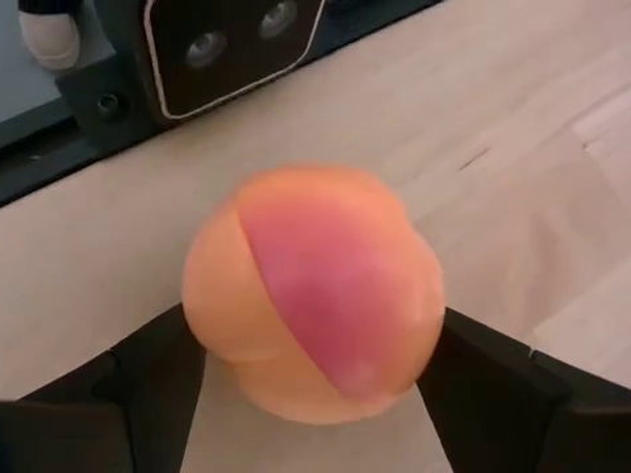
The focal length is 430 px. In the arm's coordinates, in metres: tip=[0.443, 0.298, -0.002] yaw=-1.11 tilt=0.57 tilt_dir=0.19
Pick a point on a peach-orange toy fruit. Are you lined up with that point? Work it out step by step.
Peach-orange toy fruit: at (314, 296)
Going straight down, the gripper lands at: (313, 312)
Gap right in the picture ≈ -0.009 m
Gap up in the picture ≈ 0.001 m
Picture right, in the arm's axes = (cos(yaw), sin(yaw)) = (cos(-1.11), sin(-1.11)) = (0.445, -0.896)
Picture up, in the arm's axes = (-sin(yaw), cos(yaw)) = (0.896, 0.445)
Move = gap right * picture right + gap up * picture up = -0.009 * (0.445, -0.896) + 0.001 * (0.896, 0.445) = (-0.003, 0.009) m
New position = tip + move = (0.443, 0.298) + (-0.003, 0.009) = (0.440, 0.307) m
Length of the move = sqrt((-0.003)^2 + 0.009^2) = 0.009 m
Lined up (within 0.02 m)? 0.009 < 0.02, so yes
